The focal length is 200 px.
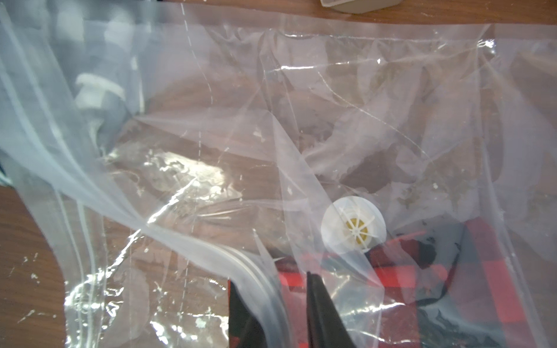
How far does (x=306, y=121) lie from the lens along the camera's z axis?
0.223m

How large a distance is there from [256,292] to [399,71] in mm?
259

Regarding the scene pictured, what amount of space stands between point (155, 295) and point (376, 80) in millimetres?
319

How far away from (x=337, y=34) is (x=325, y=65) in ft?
0.136

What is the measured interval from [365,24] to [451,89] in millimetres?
122

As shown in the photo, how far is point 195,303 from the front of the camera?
0.193 meters

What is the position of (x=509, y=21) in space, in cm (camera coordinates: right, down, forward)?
(27.4, -16.9, 22.7)

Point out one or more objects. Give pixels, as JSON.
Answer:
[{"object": "round white valve", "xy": [353, 224]}]

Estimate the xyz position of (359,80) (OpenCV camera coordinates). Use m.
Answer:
(0.095, -0.102, 0.228)

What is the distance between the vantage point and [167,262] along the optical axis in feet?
0.675

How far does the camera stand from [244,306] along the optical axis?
75 mm

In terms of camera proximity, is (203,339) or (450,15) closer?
(203,339)

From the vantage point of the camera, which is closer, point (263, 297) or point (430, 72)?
point (263, 297)

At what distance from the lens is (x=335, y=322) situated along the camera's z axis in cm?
6.5

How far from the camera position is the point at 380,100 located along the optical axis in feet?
0.727

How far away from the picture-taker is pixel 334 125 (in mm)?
220

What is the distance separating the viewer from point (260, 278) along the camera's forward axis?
0.139 metres
